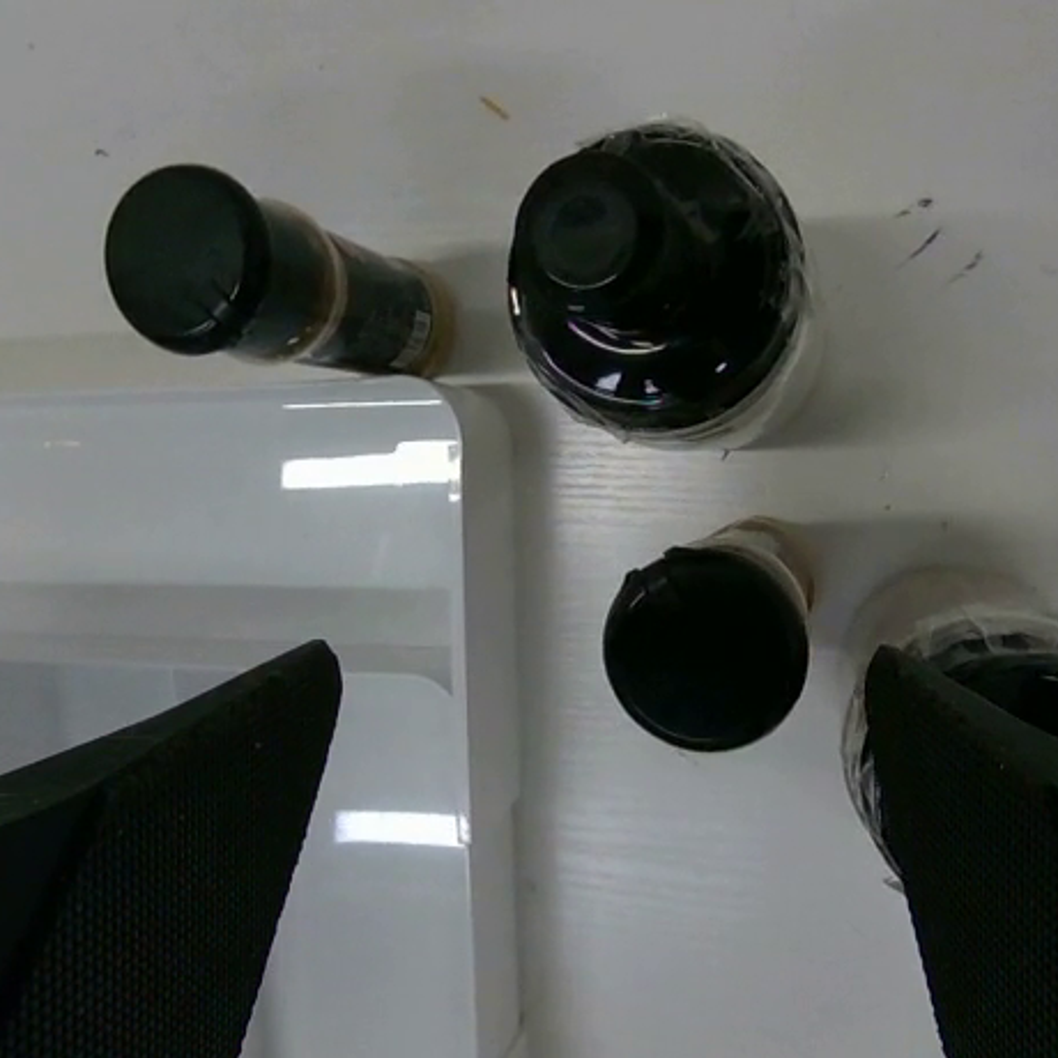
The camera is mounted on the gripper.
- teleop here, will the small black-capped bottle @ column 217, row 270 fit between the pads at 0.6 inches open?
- no
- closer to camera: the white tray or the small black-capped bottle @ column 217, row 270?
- the small black-capped bottle
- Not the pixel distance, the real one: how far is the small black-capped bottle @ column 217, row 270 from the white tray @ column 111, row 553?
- 7.0 inches
